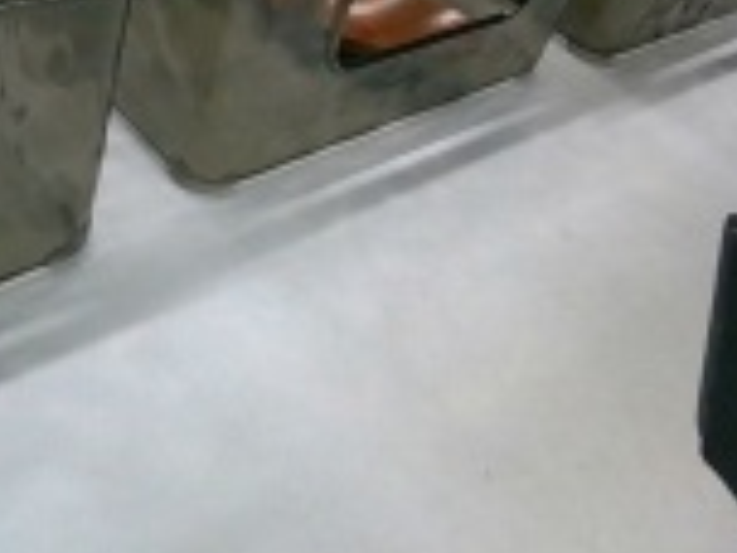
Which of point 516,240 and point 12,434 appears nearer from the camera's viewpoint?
point 12,434

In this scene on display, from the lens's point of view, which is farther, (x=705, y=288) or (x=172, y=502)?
(x=705, y=288)

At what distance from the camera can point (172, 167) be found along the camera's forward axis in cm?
27.4

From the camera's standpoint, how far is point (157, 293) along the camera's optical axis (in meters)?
0.244

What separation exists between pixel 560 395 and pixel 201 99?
112mm

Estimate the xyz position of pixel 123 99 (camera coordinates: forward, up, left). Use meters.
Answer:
(0.278, 0.048, 0.067)

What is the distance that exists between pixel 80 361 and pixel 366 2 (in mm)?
157

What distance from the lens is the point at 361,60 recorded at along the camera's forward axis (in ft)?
0.921

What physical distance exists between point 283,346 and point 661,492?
90 mm

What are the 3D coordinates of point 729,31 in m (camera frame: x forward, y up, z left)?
(0.427, 0.097, -0.141)

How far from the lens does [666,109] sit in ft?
1.220

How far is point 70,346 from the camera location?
8.87 inches

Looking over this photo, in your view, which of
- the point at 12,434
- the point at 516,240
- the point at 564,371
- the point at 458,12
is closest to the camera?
the point at 12,434

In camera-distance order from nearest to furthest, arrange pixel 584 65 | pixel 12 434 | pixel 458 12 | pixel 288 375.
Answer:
pixel 12 434 < pixel 288 375 < pixel 458 12 < pixel 584 65

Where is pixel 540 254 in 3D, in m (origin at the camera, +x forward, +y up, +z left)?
(0.295, 0.006, -0.046)

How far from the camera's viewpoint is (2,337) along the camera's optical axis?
222 millimetres

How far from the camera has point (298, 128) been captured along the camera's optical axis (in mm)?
278

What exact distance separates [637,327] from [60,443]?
0.503 feet

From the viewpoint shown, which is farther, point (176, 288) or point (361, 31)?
point (361, 31)

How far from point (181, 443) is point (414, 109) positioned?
0.142 meters

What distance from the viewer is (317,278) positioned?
263mm

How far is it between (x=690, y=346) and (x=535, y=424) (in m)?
0.060

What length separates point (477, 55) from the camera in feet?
1.055
